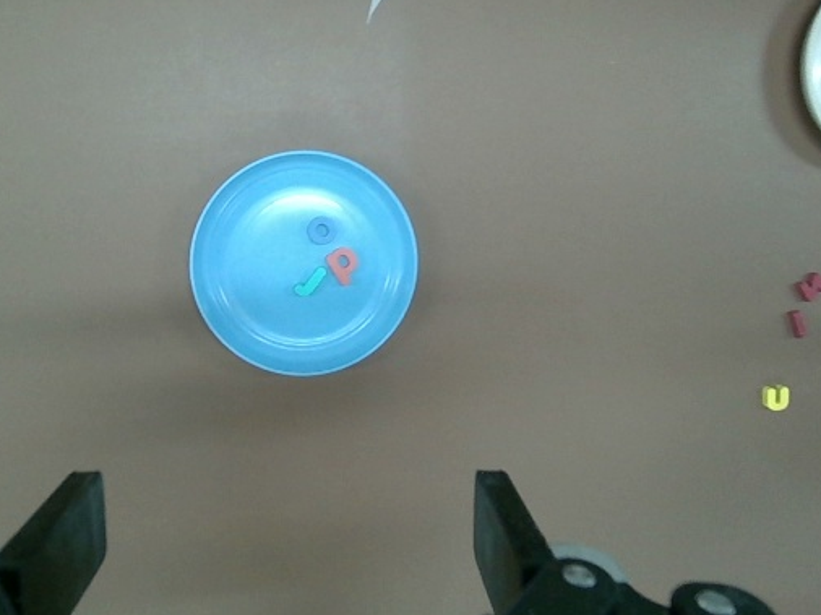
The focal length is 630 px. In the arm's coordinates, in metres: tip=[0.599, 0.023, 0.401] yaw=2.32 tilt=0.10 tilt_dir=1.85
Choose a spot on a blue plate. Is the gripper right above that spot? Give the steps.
Blue plate: at (302, 255)
Going straight down, the gripper lands at: (278, 258)
Offset right in the image ≈ 0.021 m
Offset up in the image ≈ 0.002 m
Image right, in the arm's axes = (cos(yaw), sin(yaw)) = (cos(2.32), sin(2.32)) = (-0.681, 0.732)
Image up, in the arm's axes = (-sin(yaw), cos(yaw)) = (-0.732, -0.681)
Move = offset right * image right + offset up * image up = 0.021 * (-0.681, 0.732) + 0.002 * (-0.732, -0.681) = (-0.016, 0.014) m
New position = tip + move = (0.599, 0.023) + (-0.016, 0.014) = (0.583, 0.037) m
Length of the move = sqrt((-0.016)^2 + 0.014^2) = 0.021 m
Lined up (within 0.02 m)? 0.021 >= 0.02, so no
